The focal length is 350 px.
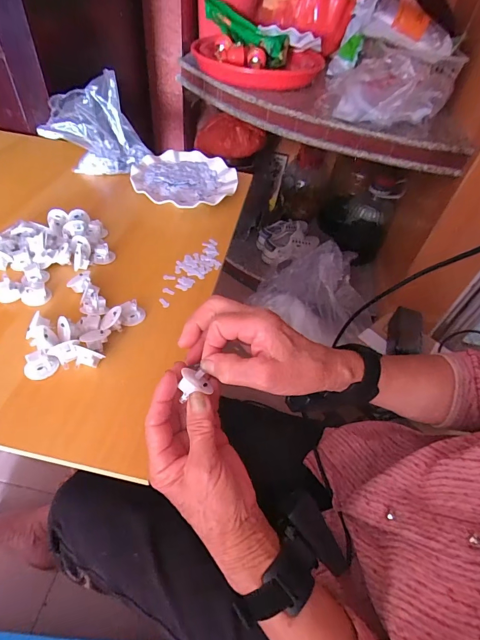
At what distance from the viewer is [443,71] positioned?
2.750 ft

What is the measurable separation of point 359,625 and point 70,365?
13.55 inches

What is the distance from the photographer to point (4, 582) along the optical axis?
64.5 cm

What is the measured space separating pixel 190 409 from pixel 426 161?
2.642 ft

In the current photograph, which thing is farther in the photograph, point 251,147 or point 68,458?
point 251,147

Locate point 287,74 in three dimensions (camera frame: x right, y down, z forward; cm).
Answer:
(11.6, -60.5, 87.8)

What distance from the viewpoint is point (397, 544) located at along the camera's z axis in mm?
314

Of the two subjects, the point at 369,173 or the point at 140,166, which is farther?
the point at 369,173

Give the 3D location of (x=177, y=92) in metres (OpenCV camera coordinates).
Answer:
(-0.201, -0.726, 1.125)

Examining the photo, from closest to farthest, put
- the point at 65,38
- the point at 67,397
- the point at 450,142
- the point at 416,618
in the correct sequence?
the point at 416,618 < the point at 67,397 < the point at 450,142 < the point at 65,38

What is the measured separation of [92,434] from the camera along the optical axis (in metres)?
0.33

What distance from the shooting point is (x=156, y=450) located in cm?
28.4

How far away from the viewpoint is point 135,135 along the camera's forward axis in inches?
25.62

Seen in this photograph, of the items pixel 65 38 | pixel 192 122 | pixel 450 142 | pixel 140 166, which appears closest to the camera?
pixel 140 166

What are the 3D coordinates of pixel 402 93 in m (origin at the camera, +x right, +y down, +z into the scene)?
(0.328, -0.459, 0.727)

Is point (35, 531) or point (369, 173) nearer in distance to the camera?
point (35, 531)

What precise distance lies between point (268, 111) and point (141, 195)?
1.555 feet

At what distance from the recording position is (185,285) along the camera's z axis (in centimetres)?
46.9

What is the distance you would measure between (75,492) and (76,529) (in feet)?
0.12

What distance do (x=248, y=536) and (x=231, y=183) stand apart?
54.0 cm

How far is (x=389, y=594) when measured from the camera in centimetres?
28.4

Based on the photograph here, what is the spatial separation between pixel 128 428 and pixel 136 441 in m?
0.01

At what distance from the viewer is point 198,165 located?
0.66m
